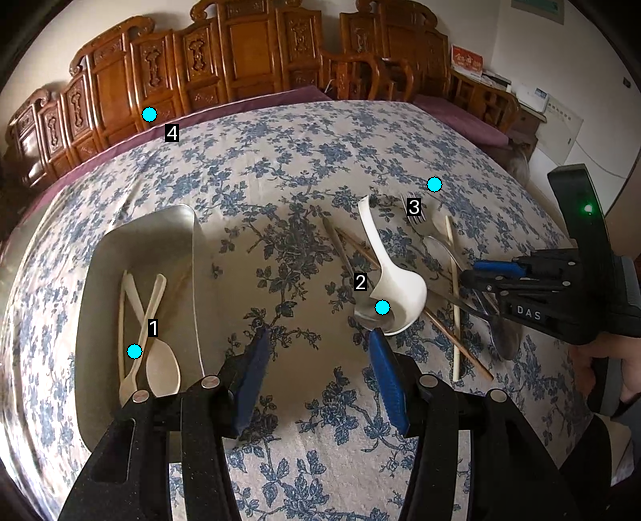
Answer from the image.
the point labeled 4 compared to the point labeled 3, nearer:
The point labeled 3
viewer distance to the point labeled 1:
16.7 centimeters
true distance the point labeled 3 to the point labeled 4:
125.4 centimeters
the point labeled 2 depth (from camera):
19.3 centimeters
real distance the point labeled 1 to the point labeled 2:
22.3 centimeters
